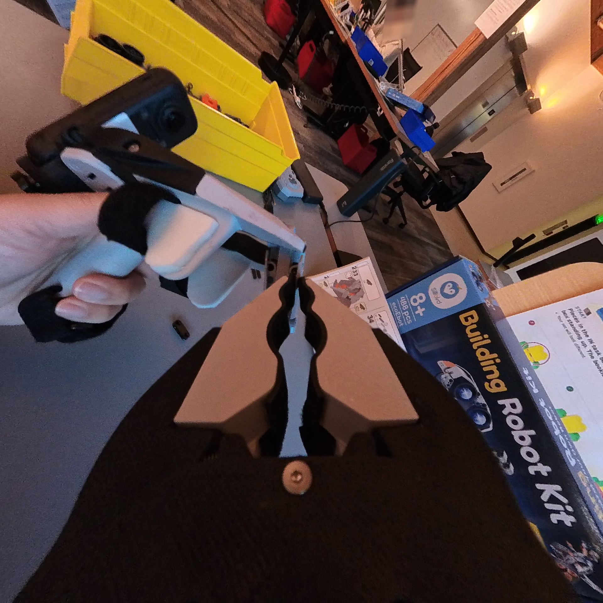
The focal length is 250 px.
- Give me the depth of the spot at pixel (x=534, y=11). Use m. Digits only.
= 3.950
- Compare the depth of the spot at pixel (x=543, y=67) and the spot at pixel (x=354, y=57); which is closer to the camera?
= spot at pixel (x=354, y=57)
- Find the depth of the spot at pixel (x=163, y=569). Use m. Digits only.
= 0.040
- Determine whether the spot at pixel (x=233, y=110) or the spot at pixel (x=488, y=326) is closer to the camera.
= spot at pixel (x=488, y=326)
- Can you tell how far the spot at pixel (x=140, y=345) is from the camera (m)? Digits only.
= 0.254
